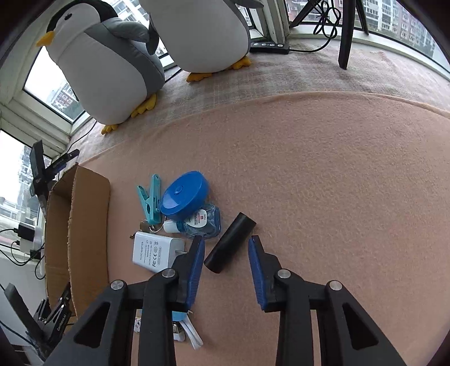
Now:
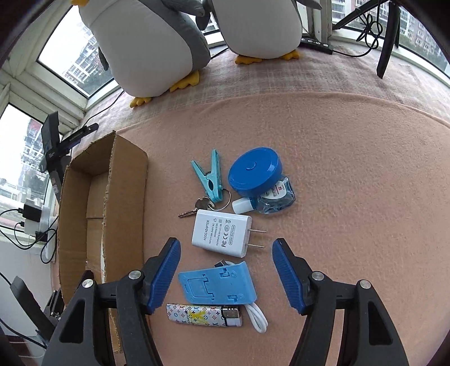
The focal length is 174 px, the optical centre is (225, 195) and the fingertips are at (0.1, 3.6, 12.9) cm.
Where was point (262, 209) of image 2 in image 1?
[192, 233]
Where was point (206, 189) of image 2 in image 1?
[145, 213]
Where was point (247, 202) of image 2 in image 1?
[174, 224]
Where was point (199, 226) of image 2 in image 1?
[136, 247]
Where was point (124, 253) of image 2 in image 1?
[90, 270]
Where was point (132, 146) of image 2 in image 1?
[95, 175]
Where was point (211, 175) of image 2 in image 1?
[149, 199]
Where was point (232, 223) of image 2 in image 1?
[159, 244]
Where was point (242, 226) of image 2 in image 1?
[166, 248]
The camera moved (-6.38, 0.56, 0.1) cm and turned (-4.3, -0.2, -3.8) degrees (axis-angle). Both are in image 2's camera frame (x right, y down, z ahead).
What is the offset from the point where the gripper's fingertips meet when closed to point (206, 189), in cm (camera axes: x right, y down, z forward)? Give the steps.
In image 1: (145, 213)
Lens distortion: too large to triangulate
Depth by eye ≈ 16.4 cm
Right of the camera = (x − centre x) × depth ÷ focal length = (206 − 225) × 16.4 ÷ 174 = -1.8 cm
Down from the camera = (y − centre y) × depth ÷ focal length = (189 − 195) × 16.4 ÷ 174 = -0.6 cm
From the fingertips = (right, down, depth) − fingertips = (-1.8, -0.6, 16.4) − (0.1, 3.6, 12.9) = (-1.9, -4.2, 3.5) cm
Would closing now pinch that exact spot? no
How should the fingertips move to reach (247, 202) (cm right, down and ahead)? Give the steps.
In image 1: (174, 224)
Lens distortion: small
Corrected for the turn = (174, 224) rotated by (4.3, 0.2, 3.8) degrees = (174, 207)
Disparity in x = 174 − 247 = -73 px
Pixels from centre = 174 − 225 = -51 px
Depth = (focal length × move right − pixels from centre × move ahead) ÷ disparity = (174 × (-6.38) − (-51) × 0.1) ÷ (-73) = (-1110.12 − (-5.1)) ÷ (-73) = -1105.02 ÷ (-73) = 15.1 cm
Right of the camera = (x − centre x) × depth ÷ focal length = (247 − 225) × 15.1 ÷ 174 = 1.9 cm
Down from the camera = (y − centre y) × depth ÷ focal length = (202 − 195) × 15.1 ÷ 174 = 0.6 cm
From the fingertips = (right, down, depth) − fingertips = (1.9, 0.6, 15.1) − (0.1, 3.6, 12.9) = (1.8, -3.0, 2.2) cm
Would closing now pinch that exact spot? no
